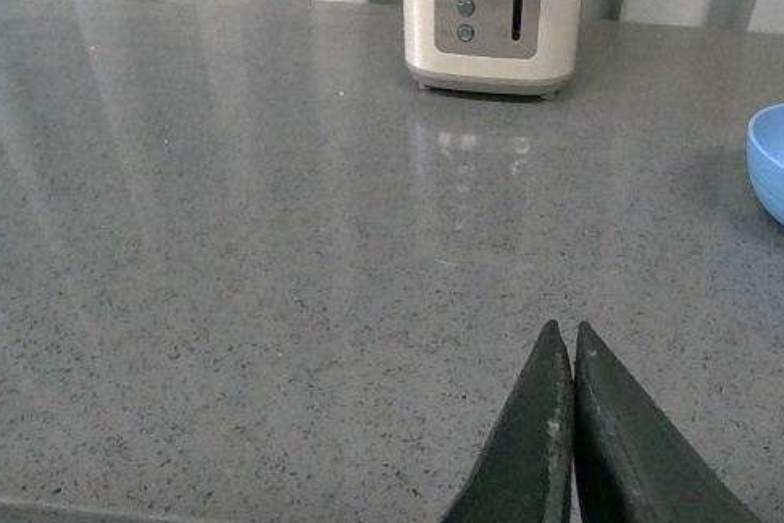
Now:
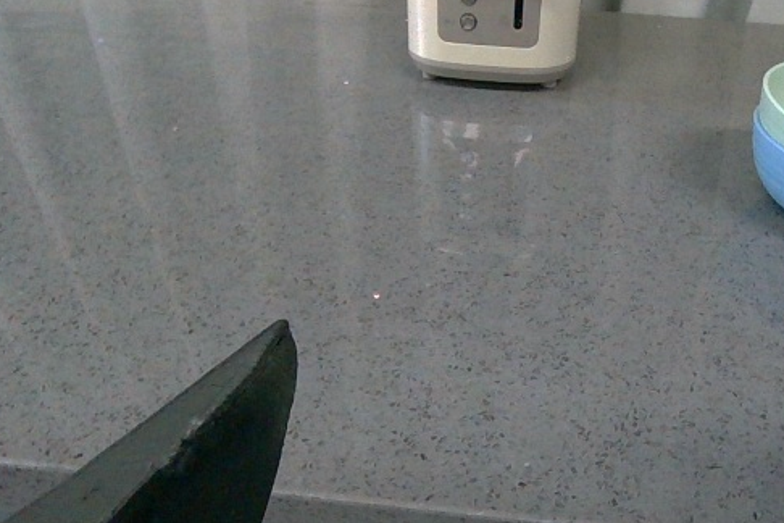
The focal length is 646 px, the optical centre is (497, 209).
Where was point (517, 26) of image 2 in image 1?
[514, 37]
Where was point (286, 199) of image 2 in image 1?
[278, 215]
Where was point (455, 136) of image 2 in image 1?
[452, 149]
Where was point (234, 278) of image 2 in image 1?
[223, 299]
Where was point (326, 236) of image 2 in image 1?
[318, 255]
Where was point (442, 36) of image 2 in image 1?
[439, 47]
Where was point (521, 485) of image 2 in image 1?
hidden
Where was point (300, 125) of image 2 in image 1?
[294, 137]
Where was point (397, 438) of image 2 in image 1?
[389, 471]
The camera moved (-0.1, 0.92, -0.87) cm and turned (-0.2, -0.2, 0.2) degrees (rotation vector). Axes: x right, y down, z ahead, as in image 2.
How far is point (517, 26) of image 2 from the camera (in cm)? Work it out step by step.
Match in image 1: (514, 37)
Lens distortion: small
With the camera's turn undone = (514, 37) rotated by (0.2, 0.2, -0.2) degrees = (516, 35)
Disparity in y = 35 - 26 = 9 px, too small to triangulate
Depth ~ 52.8 cm
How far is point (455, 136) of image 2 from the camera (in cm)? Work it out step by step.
Match in image 1: (452, 149)
Lens distortion: small
With the camera's turn undone = (452, 149) rotated by (0.2, 0.2, -0.2) degrees = (454, 147)
Disparity in y = 147 - 136 = 11 px
Pixels from centre = 147 - 209 = -62 px
Depth = (focal length * move down - pixels from centre * move ahead) / disparity = (646 * 0.92 - (-62) * (-0.87)) / 11 = (594.32 - 53.94) / 11 = 540.38 / 11 = 49.1 cm
